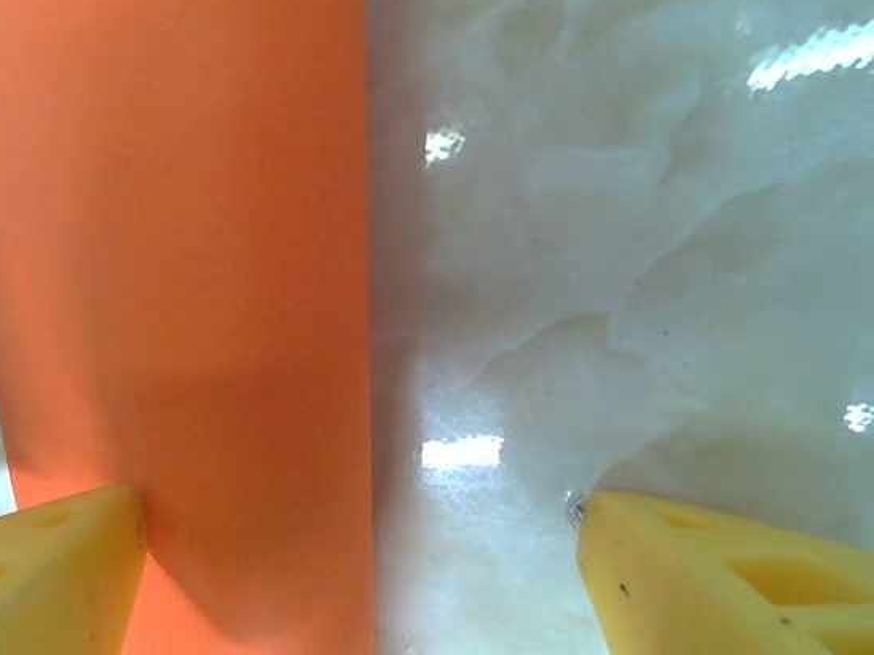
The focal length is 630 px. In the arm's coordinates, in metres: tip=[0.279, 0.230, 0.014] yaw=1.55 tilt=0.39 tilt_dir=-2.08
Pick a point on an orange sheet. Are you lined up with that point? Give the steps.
Orange sheet: pixel (142, 61)
Going straight down, the gripper lands at: (375, 503)
Error right in the picture: about -0.024 m
Error up in the picture: about 0.064 m
Picture right, in the arm's axes = (cos(yaw), sin(yaw)) = (cos(1.55), sin(1.55)) = (0.021, 1.000)
Picture up, in the arm's axes = (-sin(yaw), cos(yaw)) = (-1.000, 0.021)
Move = error right * picture right + error up * picture up = -0.024 * (0.021, 1.000) + 0.064 * (-1.000, 0.021) = (-0.065, -0.023) m
New position = tip + move = (0.279, 0.230) + (-0.065, -0.023) = (0.214, 0.207) m
Distance to move = sqrt((-0.065)^2 + (-0.023)^2) = 0.069 m
Lined up (within 0.02 m)? 0.069 >= 0.02, so no
